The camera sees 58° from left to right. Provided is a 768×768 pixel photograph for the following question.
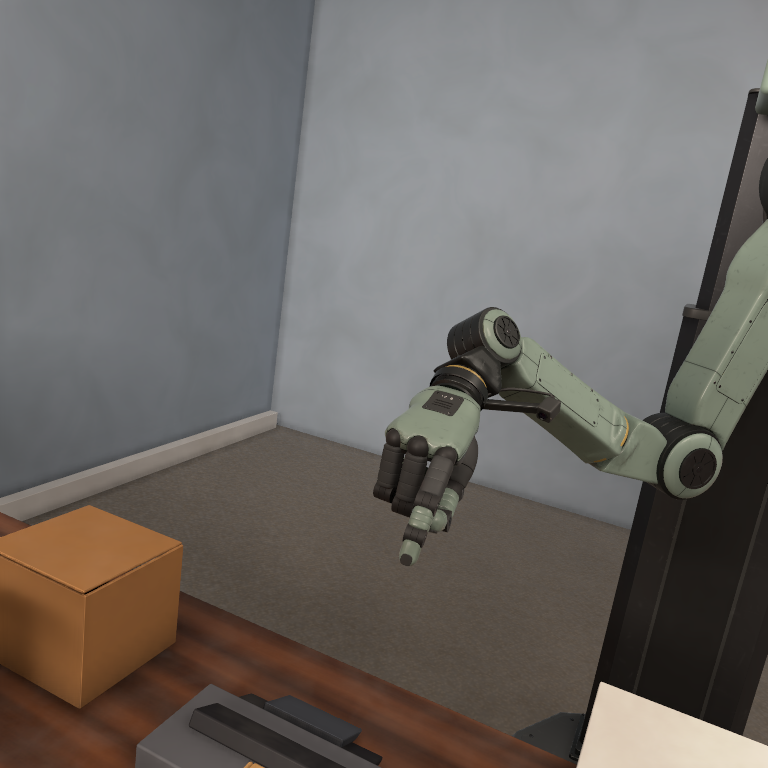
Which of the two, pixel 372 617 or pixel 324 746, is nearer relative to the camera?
pixel 324 746

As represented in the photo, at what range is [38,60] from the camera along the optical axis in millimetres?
2179

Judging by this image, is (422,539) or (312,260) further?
(312,260)

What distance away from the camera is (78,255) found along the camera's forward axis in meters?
2.483

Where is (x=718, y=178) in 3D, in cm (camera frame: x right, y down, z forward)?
(134.3, -82.5, 277.8)

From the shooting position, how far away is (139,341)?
9.358 feet

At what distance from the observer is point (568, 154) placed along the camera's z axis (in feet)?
9.866

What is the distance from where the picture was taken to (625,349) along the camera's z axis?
3.029 m

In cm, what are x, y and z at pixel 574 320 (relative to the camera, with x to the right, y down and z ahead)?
(85.5, -28.5, 310.4)

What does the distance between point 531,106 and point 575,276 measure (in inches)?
30.33

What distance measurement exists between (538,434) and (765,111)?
233.6 cm

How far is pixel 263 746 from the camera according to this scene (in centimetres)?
53.8

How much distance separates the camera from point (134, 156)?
261.0 cm

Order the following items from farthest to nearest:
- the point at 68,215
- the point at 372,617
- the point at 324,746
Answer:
the point at 68,215 > the point at 372,617 > the point at 324,746

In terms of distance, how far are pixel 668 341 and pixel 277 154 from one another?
2.033m

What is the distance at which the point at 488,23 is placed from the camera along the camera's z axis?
306.6 cm

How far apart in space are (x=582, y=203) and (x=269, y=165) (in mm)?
1493

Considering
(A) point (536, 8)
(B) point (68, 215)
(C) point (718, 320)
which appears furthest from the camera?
(A) point (536, 8)

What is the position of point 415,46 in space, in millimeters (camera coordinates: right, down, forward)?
(147, -1572, 3222)

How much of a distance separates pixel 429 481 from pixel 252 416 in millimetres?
3128

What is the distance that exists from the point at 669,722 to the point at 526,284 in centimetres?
266.1

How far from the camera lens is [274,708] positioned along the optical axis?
1.992 feet

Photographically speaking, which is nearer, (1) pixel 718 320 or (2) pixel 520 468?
(1) pixel 718 320
